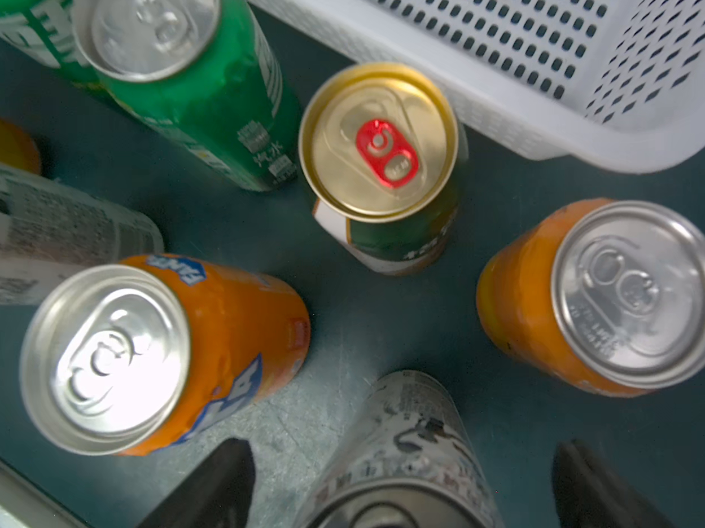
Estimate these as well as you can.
Figure out the three-component gripper-frame offset to the gold-topped can located at <382, 140>. Give it in metres. Roughly is fine. Leave out the unit. Positive means right and down and forward.
Answer:
(-0.01, -0.06, +0.07)
Please check if the fingers are aligned to the orange can located at <600, 298> within 0.034 m. Write 1 for yes and 0 for no.
Answer:
0
In the approach direction, what's the distance between the fingertips and the green can located at <171, 39> in metres? Roughly is fine. Leave out the unit.
Answer:
0.09
From the camera's perspective on the wrist, up or down to point at the green can located at <171, 39>?
Answer:
up
Could you tell me how far to the left or right the green can located at <171, 39> is from the fingers in metres? Roughly is fine. Leave out the unit. Positive means right.
Answer:
-0.08
What's the approach-axis offset to the orange can located at <600, 298> from the fingertips in metres? Roughly is fine. Leave out the unit.
Answer:
0.04
